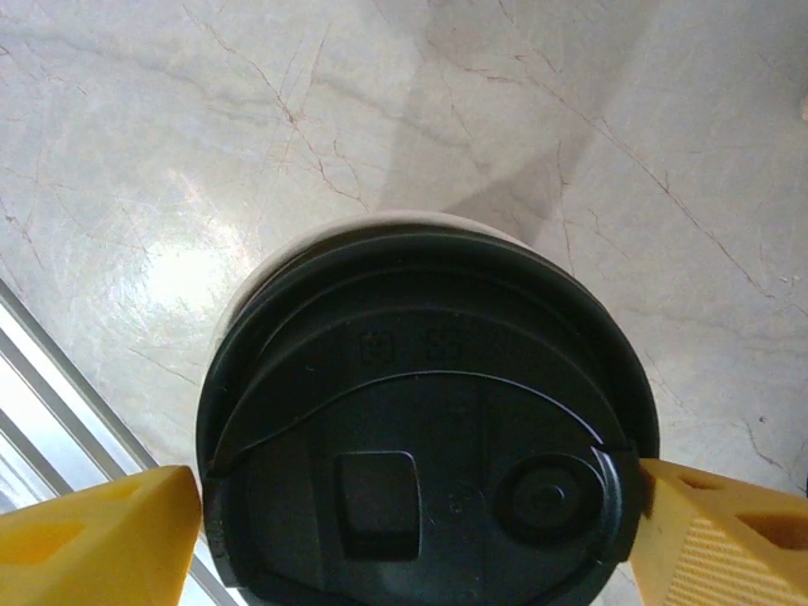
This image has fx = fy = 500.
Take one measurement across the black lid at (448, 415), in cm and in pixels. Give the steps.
Physical size: about 8.7 cm
Edge pixels: (198, 415), (654, 415)
Size in the image = 654 - 198 = 456 px
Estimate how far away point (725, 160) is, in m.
0.185
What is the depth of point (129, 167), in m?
0.205
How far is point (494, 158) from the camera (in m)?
0.192
